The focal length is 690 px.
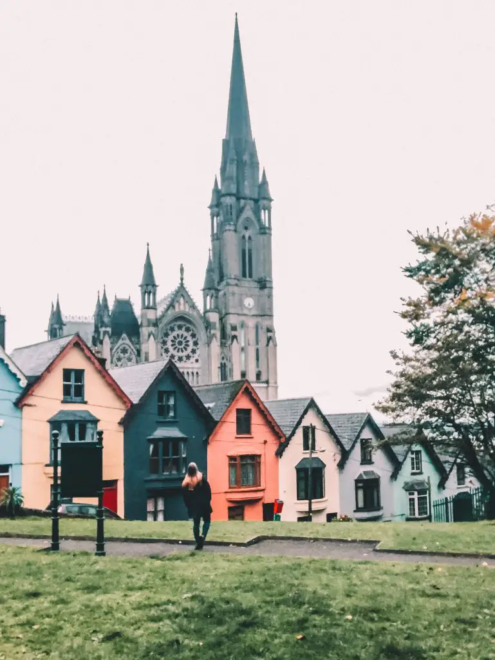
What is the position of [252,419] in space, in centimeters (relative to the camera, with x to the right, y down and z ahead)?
(25, 504, 3866)

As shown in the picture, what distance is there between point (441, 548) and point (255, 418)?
2428 centimetres

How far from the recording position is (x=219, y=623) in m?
8.77

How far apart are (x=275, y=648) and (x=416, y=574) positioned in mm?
4372

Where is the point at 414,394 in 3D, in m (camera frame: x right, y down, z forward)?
(7.24, 2.81, 29.94)

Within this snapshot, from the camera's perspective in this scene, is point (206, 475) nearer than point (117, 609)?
No

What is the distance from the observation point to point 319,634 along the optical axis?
27.6ft

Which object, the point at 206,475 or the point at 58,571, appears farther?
the point at 206,475

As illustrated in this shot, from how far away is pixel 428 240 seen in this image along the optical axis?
2686cm

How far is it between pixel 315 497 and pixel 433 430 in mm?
11492

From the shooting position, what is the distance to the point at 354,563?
12.7m

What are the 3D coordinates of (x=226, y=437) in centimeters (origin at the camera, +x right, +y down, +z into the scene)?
(-116, 585, 3762)

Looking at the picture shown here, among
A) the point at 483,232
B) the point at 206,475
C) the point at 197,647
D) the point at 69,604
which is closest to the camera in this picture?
the point at 197,647

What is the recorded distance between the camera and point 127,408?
34250 millimetres

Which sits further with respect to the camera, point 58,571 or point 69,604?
point 58,571

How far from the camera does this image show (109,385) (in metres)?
34.0

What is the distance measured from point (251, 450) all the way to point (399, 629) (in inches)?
1174

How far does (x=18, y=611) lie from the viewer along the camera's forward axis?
9.18 m

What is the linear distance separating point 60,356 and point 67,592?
76.7 feet

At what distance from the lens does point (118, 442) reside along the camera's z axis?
3384cm

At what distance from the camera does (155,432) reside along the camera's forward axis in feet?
115

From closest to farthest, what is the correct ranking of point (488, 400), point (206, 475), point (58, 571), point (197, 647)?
1. point (197, 647)
2. point (58, 571)
3. point (488, 400)
4. point (206, 475)

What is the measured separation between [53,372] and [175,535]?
691 inches
